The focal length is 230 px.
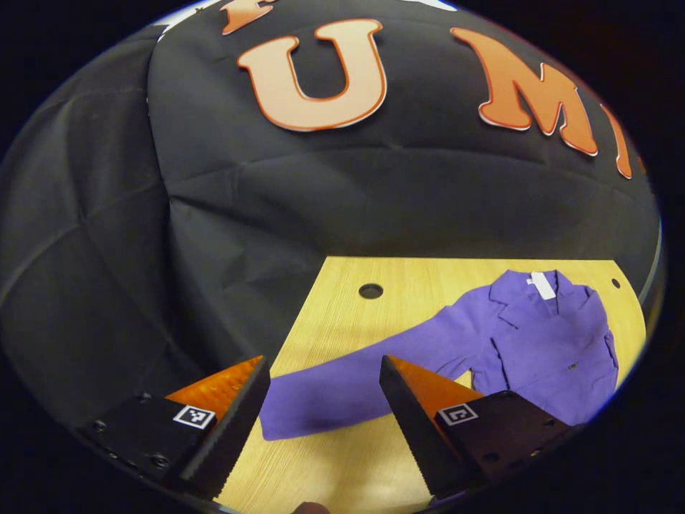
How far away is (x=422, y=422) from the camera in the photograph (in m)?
0.072

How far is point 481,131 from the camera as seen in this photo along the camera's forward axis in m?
0.343

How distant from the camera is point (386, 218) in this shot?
562mm

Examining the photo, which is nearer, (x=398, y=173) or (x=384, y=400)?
(x=384, y=400)

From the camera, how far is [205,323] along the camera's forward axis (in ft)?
2.088

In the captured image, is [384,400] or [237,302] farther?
[237,302]

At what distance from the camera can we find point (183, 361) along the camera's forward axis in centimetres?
48.3

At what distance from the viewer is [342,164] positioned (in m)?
0.480

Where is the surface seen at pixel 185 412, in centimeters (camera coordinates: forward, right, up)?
(5.5, -6.2, -7.2)

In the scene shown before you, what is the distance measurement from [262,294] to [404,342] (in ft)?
1.672

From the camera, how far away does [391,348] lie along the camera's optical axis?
0.372 meters

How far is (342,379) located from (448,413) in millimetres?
304

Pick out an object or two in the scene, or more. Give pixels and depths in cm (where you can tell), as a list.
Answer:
- wooden table (357,457)
- black cloth wall (292,214): 59.4 cm
- purple garment (549,350)

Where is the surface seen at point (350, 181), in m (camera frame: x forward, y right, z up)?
(0.507, 0.022, 0.199)

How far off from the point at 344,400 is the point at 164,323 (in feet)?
1.748

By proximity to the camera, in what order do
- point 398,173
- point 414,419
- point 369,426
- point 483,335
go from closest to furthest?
1. point 414,419
2. point 369,426
3. point 483,335
4. point 398,173

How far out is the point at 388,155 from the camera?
1.461ft

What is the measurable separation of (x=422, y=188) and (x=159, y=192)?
0.727 metres
